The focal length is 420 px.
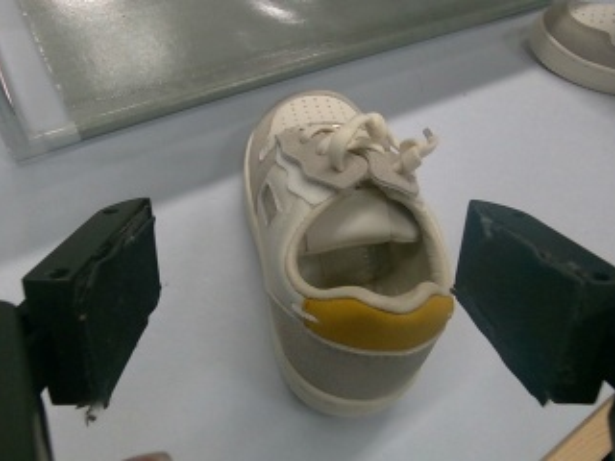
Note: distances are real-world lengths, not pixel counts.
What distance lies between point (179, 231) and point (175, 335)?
0.175 feet

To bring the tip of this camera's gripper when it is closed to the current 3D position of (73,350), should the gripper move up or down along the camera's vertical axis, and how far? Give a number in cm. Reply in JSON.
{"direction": "down", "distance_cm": 2.6}

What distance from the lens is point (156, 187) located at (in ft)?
0.713

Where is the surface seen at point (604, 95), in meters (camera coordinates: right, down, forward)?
(0.225, -0.103, 0.328)

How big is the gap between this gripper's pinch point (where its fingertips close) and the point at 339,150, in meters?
0.049

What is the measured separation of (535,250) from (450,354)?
0.131 meters

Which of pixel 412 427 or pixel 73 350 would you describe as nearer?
pixel 73 350

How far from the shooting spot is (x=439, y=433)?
0.174 m

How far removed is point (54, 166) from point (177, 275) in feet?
0.312

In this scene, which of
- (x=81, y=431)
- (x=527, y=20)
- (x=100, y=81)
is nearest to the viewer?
(x=81, y=431)

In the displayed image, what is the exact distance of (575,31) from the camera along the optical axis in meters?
0.319

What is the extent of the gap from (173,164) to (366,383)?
0.155 meters

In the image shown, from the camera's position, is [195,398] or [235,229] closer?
[195,398]

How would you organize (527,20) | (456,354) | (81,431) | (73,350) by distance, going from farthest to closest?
(527,20) > (456,354) > (81,431) > (73,350)

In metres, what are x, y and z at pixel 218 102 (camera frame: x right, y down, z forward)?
(-0.057, -0.081, 0.260)

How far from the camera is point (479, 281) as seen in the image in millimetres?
90

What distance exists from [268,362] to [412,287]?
0.068m

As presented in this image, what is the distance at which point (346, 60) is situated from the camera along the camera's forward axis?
30.2 cm

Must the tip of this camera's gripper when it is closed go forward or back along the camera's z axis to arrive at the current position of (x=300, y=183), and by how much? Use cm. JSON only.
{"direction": "forward", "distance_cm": 5.1}

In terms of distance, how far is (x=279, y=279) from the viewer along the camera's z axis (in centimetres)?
14.2

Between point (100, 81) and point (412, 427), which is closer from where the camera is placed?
point (412, 427)

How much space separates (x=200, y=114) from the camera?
0.252 m

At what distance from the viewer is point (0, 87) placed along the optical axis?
0.605 feet

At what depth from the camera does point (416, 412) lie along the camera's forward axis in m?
0.177

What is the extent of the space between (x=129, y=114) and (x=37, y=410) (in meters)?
0.214

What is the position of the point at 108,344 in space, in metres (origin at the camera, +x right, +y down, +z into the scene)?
(-0.038, 0.022, 0.078)

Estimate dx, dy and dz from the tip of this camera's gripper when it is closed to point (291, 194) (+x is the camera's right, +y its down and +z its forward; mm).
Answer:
(-5, -9, 50)
